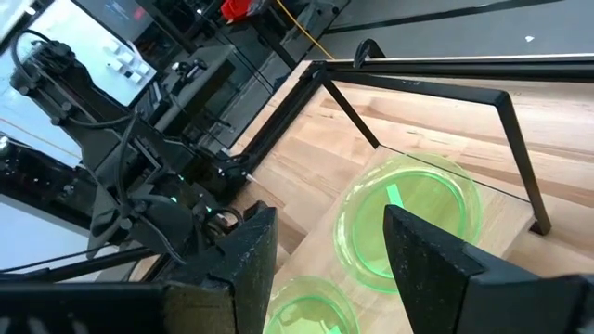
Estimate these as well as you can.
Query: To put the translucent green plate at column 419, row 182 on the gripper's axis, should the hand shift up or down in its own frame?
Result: down
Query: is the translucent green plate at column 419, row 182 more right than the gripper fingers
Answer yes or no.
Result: yes
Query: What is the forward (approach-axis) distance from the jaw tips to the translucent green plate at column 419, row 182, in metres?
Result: 0.209 metres
